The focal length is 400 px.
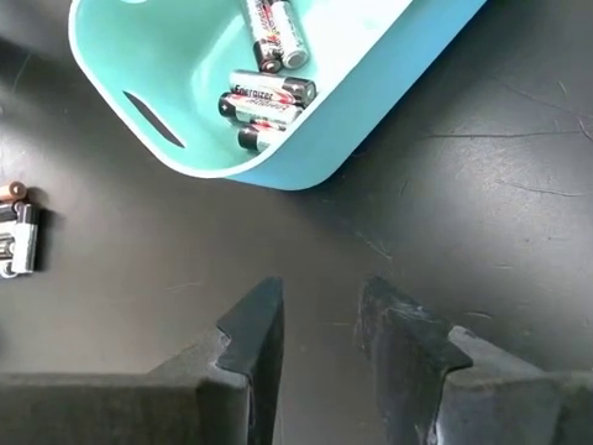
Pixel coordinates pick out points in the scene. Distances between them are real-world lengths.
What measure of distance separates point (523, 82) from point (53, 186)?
30.7cm

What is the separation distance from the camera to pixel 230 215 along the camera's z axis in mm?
228

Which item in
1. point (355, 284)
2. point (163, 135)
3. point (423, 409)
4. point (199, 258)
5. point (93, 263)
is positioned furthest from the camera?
point (93, 263)

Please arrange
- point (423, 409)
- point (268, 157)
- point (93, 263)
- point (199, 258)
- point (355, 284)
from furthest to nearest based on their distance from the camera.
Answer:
point (93, 263), point (199, 258), point (355, 284), point (268, 157), point (423, 409)

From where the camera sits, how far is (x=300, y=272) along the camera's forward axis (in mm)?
206

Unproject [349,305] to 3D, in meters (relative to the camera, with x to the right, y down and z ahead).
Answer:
(0.025, 0.040, 0.193)

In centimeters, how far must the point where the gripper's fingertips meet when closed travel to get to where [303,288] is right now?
9.6

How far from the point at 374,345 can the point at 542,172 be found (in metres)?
0.127

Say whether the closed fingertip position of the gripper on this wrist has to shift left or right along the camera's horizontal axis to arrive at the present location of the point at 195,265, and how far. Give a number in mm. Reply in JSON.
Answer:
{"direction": "left", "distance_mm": 64}

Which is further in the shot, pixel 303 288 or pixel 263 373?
pixel 303 288

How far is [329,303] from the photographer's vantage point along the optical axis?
19.7cm

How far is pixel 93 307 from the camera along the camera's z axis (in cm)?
25.7

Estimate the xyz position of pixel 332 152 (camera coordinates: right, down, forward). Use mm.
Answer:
(15, -30, 175)

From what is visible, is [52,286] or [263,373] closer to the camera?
[263,373]

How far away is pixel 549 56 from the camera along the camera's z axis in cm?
17.9

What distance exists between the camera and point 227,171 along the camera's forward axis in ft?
0.438

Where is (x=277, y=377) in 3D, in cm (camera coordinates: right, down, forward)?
(-0.4, 3.5, 8.9)

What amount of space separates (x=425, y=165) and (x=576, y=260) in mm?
71

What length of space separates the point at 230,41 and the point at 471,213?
17.0cm

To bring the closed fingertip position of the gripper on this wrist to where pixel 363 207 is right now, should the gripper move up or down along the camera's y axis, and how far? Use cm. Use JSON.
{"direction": "up", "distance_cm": 2.7}

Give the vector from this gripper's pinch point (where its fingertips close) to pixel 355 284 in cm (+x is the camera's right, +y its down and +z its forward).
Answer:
(2.2, 1.0, 8.5)

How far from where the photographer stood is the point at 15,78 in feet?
1.123

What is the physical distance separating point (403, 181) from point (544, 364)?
3.72 inches

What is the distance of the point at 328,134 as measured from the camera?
0.502 ft

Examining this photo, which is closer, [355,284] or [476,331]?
[476,331]

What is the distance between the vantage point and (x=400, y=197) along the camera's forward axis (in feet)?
0.633

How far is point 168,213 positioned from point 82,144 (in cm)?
10.5
